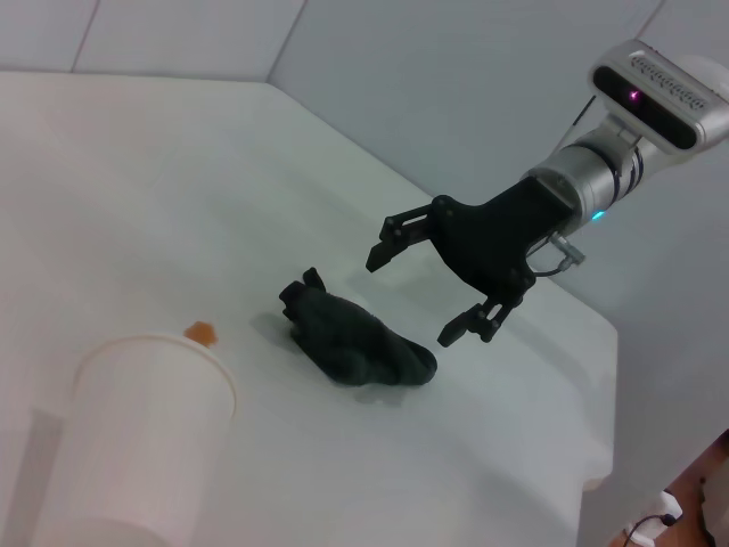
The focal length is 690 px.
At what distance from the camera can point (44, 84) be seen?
1.981 feet

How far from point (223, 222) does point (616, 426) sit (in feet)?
2.201

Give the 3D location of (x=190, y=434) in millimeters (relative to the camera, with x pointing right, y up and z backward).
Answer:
(-66, -63, -275)

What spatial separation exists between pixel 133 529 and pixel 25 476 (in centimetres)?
8.1

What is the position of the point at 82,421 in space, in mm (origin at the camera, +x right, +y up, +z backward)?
(-106, -56, -271)

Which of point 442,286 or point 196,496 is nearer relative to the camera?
point 196,496

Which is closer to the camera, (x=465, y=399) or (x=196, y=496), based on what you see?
(x=196, y=496)

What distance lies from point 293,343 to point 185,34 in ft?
1.465

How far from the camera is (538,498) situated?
1.610 feet

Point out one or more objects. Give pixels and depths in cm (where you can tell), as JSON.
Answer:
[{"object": "table", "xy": [342, 456], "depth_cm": 41.2}, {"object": "stain", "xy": [201, 333]}]

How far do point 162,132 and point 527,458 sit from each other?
0.436 m

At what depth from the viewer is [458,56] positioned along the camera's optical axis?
915 millimetres

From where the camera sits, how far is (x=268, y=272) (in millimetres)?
546

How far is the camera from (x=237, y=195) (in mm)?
634

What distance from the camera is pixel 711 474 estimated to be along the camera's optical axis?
243.4cm

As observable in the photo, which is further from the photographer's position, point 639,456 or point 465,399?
point 639,456

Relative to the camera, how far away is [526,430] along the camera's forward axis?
1.850ft

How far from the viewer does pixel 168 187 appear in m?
0.572
